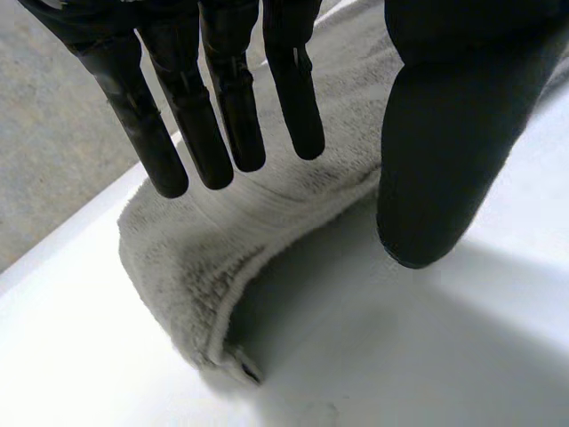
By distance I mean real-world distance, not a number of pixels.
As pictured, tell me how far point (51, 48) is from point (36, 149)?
0.478 ft

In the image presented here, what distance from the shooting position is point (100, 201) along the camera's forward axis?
1.672ft

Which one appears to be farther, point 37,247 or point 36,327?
point 37,247

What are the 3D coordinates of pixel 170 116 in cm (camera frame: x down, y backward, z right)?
(-16.8, -58.2, -19.2)

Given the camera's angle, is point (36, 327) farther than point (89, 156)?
No

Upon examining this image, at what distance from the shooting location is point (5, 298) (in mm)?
364

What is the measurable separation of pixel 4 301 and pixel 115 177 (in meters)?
0.259

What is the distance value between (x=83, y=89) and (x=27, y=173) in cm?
15.1

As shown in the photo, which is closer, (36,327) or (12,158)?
(36,327)

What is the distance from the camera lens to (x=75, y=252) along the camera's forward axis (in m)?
0.360

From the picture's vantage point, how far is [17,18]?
0.465 meters

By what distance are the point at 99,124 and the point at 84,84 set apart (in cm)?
6.0

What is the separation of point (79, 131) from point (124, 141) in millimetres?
65

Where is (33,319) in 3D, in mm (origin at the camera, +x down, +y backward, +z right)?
(87, -292, -213)

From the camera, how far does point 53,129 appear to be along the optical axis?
0.516 m

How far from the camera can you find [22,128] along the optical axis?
1.634ft

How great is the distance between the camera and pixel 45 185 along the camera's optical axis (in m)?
0.529

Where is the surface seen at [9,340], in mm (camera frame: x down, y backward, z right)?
(103, -288, -230)

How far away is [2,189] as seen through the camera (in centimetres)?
50.5

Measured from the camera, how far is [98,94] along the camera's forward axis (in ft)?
1.742

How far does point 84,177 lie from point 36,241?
0.124 metres
